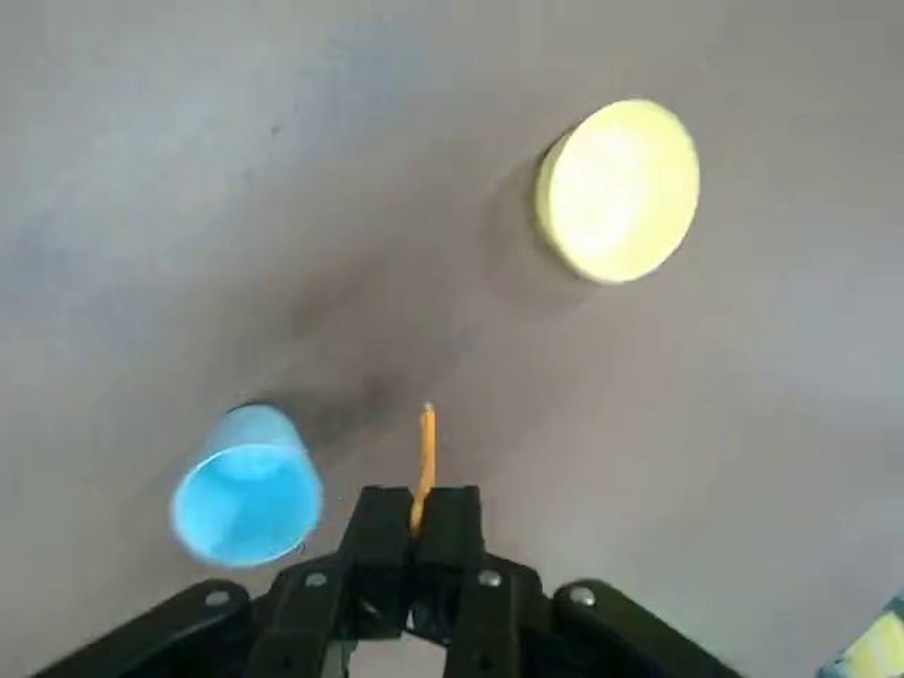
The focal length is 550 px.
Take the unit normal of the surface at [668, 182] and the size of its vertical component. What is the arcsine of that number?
23 degrees

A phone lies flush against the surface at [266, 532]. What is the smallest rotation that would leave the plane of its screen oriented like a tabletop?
85 degrees

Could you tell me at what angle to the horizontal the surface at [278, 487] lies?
79 degrees

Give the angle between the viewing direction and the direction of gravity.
25 degrees

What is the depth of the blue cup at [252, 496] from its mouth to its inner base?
7.6 centimetres

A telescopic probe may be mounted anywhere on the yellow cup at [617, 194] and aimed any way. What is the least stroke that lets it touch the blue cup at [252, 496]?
20.4 centimetres

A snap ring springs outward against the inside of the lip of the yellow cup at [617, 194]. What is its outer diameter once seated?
11.2 centimetres

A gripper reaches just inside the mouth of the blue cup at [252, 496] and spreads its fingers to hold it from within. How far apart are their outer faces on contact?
6.7 centimetres

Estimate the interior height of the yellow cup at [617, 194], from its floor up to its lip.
4.5 centimetres

